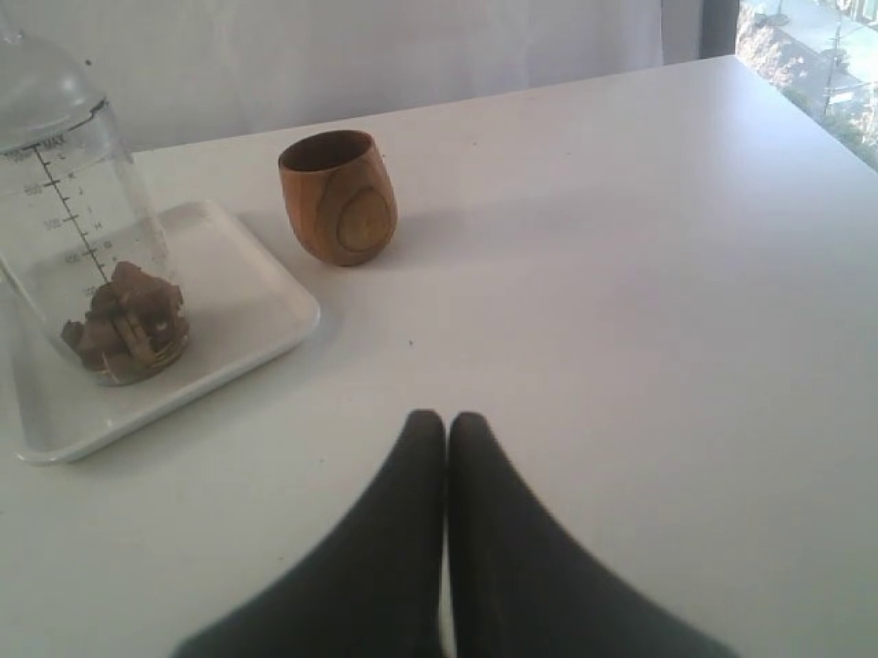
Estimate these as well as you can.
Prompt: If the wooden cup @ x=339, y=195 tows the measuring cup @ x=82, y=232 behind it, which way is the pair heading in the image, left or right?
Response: right

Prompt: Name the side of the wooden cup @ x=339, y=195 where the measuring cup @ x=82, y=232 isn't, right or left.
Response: right

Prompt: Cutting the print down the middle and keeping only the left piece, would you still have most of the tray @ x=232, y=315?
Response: yes

